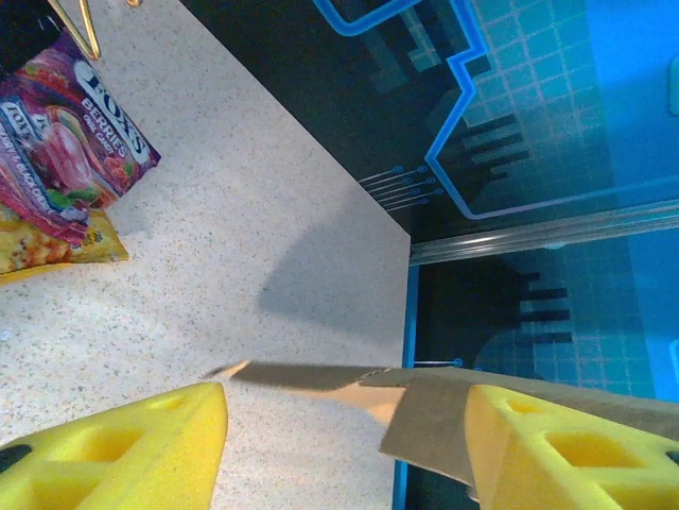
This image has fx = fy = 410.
Q: camera to the spot at x=416, y=324 distance pls
Reply in plain English.
A: 92.1 cm or so.
Q: please estimate depth for the spot at x=272, y=103
Reply in plain English.
A: Maybe 61.2 cm.
Q: Please tell me whether the spot at x=493, y=121 or the spot at x=185, y=103 is farther from the camera. Reply in plain English.
A: Farther: the spot at x=493, y=121
Q: Which sits in front relative to the camera, the spot at x=328, y=254 or the spot at x=228, y=141? Reply in plain English.
A: the spot at x=228, y=141
Q: What's the camera's distance to the spot at x=597, y=308? Reply in plain English.
A: The spot at x=597, y=308 sits about 73.0 cm away.
Q: Kindly provide the distance between the spot at x=416, y=324 and the spot at x=185, y=103. Reply in plain English.
A: Just about 65.3 cm.
